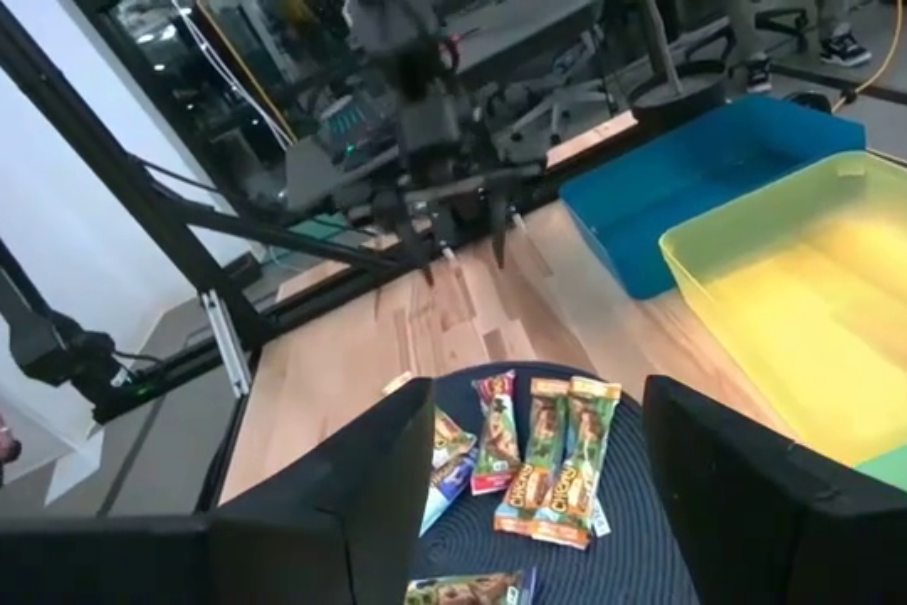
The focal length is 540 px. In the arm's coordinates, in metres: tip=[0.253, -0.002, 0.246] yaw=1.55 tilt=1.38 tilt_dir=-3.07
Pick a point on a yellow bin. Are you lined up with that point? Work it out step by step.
Yellow bin: at (845, 271)
Spot straight below the gripper: below the picture
Offset right in the picture ≈ 0.194 m
Offset up in the picture ≈ 0.311 m
Picture right, in the arm's axes = (cos(yaw), sin(yaw)) = (cos(1.55), sin(1.55)) = (0.021, 1.000)
Picture up, in the arm's axes = (-sin(yaw), cos(yaw)) = (-1.000, 0.021)
Move = offset right × picture right + offset up × picture up = 0.194 × (0.021, 1.000) + 0.311 × (-1.000, 0.021) = (-0.307, 0.201) m
New position = tip + move = (0.253, -0.002) + (-0.307, 0.201) = (-0.054, 0.199) m
Distance to move = √((-0.307)² + 0.201²) = 0.367 m
Lined up (within 0.02 m)? 0.367 ≥ 0.02, so no
